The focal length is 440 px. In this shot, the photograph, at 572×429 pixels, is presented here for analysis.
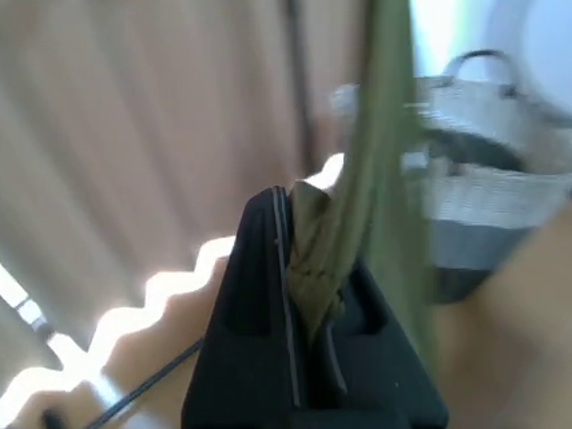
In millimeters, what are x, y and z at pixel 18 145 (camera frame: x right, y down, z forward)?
(-487, -127, 755)

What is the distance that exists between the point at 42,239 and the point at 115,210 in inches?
6.59

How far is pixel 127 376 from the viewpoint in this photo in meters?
1.06

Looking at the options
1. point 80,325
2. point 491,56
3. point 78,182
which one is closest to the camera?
point 78,182

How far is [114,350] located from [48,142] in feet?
1.91

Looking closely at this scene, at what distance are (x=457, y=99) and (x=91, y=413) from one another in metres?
1.13

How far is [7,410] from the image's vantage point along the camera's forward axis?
3.281 feet

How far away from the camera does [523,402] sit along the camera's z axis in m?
0.93

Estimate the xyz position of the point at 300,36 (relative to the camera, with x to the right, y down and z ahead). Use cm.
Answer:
(3.1, -45.0, 110.9)

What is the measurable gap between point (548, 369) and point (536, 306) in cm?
15.7

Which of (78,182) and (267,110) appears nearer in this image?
(78,182)

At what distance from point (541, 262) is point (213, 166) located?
2.866 feet

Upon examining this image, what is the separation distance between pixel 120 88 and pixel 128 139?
4.23 inches

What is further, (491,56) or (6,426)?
(491,56)

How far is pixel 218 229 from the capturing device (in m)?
1.24

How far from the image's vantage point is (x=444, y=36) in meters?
1.36

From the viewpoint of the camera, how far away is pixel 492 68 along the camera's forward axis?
1.34m

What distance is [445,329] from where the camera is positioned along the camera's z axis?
105.2cm

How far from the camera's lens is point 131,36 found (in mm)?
828

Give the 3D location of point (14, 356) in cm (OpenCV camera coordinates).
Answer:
(-64.0, 33.3, 97.1)

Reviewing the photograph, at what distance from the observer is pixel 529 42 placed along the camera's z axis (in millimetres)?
1239

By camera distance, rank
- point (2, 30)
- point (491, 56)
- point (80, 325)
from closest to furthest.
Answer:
point (2, 30), point (80, 325), point (491, 56)

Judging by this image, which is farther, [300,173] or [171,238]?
[300,173]
